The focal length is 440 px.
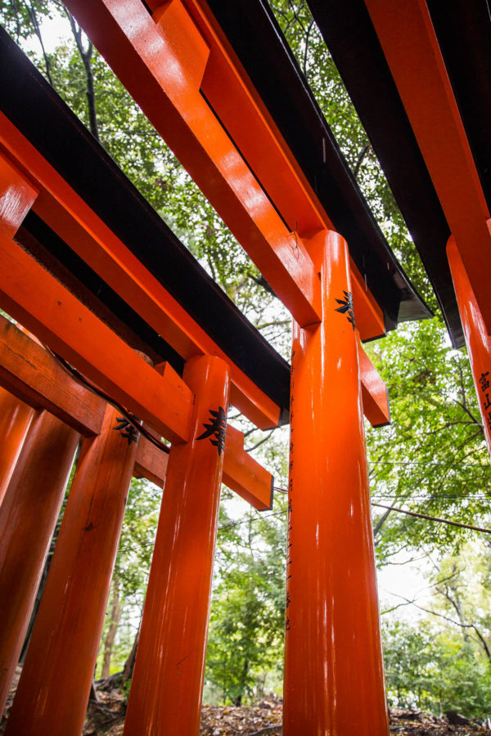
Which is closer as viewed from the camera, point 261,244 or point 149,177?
point 261,244

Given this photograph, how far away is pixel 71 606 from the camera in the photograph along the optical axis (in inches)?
135

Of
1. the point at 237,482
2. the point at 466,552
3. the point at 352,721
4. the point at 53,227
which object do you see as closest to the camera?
the point at 352,721

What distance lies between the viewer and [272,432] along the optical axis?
495 inches

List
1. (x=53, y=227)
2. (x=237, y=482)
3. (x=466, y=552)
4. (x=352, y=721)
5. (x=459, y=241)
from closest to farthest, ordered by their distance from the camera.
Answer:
(x=352, y=721) < (x=459, y=241) < (x=53, y=227) < (x=237, y=482) < (x=466, y=552)

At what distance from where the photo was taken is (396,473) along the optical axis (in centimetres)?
816

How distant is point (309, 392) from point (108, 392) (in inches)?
59.0

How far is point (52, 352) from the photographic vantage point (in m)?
3.90

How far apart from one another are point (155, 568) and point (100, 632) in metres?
0.92

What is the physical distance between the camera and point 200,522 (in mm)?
3398

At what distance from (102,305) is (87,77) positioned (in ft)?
14.2

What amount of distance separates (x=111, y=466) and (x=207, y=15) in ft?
11.8

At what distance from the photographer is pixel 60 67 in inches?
280

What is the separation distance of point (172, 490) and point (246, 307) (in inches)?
316

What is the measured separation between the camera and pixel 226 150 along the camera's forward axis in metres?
2.56

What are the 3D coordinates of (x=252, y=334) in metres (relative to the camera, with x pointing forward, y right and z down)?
(4.66, 0.07, -0.36)

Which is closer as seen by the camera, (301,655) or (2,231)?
(301,655)

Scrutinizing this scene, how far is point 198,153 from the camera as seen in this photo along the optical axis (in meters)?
2.36

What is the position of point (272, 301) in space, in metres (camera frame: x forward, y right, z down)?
(11.12, 0.67, -1.69)

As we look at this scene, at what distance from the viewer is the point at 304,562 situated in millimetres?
2275

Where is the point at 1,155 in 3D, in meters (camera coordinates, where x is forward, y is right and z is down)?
(2.90, -1.61, -1.40)

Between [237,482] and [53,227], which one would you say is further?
[237,482]

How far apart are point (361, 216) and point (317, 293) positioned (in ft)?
4.13
